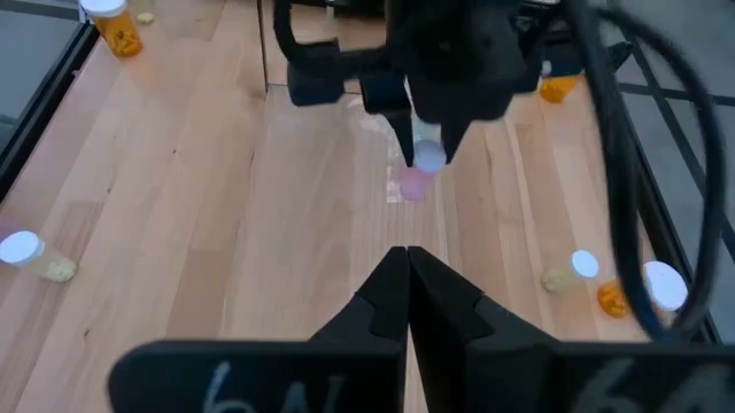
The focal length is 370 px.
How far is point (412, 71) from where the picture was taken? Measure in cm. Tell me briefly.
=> Point (412, 71) sits about 17.8 centimeters away.
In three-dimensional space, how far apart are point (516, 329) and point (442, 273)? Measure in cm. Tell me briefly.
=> That's roughly 2.7 centimeters.
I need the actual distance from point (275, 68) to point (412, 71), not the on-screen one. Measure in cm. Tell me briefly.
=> 37.8 centimeters or so.
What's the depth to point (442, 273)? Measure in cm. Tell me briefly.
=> Maybe 8.9 centimeters.
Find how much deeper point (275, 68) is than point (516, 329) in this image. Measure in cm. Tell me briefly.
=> About 44.1 centimeters.
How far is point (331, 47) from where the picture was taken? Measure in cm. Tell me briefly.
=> Maybe 22.8 centimeters.
